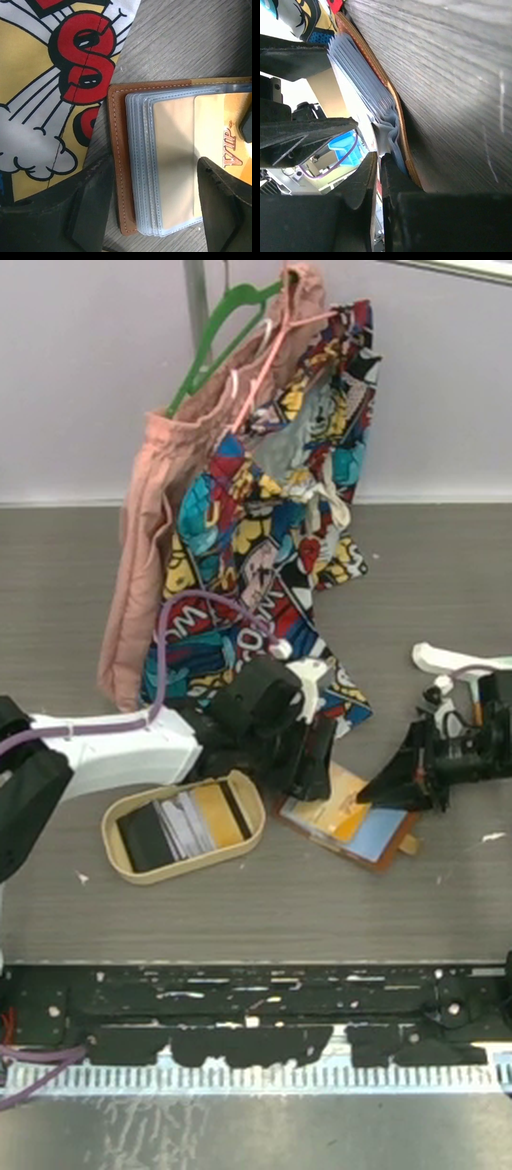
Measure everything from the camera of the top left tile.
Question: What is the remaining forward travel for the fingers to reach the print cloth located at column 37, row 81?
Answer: 0.014 m

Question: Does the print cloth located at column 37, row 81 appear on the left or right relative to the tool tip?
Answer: Left

